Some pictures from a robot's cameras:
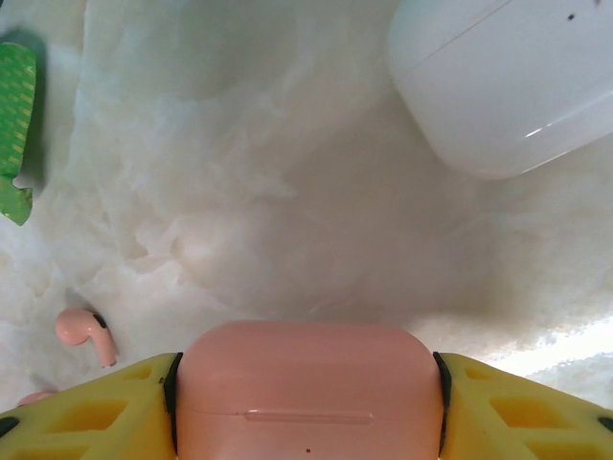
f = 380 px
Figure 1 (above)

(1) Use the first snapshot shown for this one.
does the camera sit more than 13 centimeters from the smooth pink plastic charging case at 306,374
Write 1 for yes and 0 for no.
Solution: 0
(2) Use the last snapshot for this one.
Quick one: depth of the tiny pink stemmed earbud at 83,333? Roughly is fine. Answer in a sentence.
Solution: It's roughly 17 centimeters from the lens.
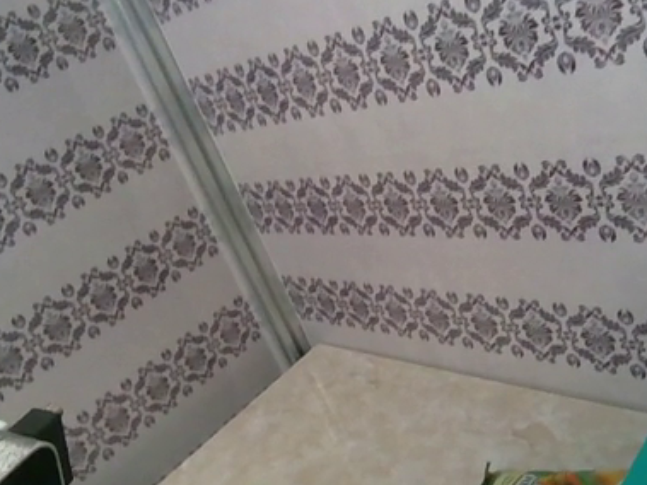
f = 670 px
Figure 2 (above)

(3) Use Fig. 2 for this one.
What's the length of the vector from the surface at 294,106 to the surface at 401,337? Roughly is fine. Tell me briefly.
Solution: Straight line: 28 centimeters.
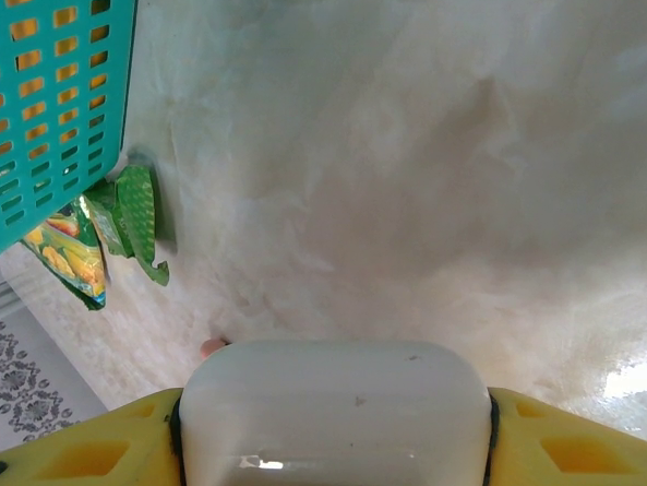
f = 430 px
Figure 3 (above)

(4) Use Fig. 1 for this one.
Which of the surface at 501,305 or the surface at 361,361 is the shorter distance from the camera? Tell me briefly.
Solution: the surface at 361,361
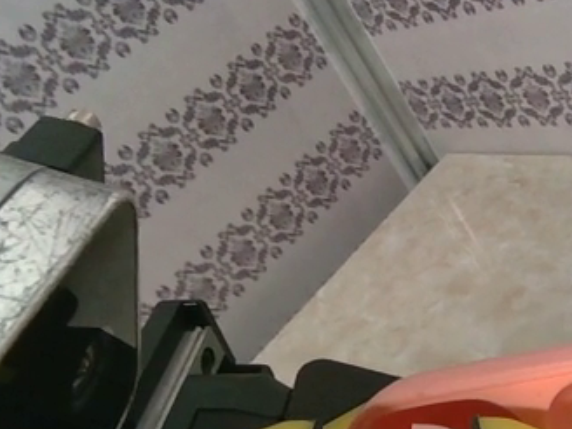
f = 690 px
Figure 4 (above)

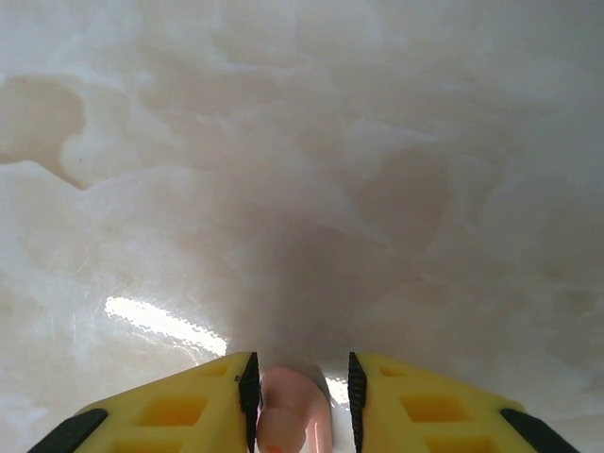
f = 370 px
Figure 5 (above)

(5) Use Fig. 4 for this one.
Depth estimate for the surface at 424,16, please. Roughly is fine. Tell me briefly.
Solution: Depth: 69 centimeters.
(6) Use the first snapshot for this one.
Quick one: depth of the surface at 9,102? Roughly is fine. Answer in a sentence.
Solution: The camera is 13 centimeters from the surface at 9,102.
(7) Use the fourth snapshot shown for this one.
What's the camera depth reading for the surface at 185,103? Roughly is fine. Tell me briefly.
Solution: About 72 centimeters.
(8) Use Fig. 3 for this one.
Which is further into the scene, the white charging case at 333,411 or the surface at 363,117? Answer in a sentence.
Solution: The more distant is the surface at 363,117.
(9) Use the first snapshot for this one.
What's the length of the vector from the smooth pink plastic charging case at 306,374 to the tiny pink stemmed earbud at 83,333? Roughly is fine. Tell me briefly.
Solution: approx 14 centimeters
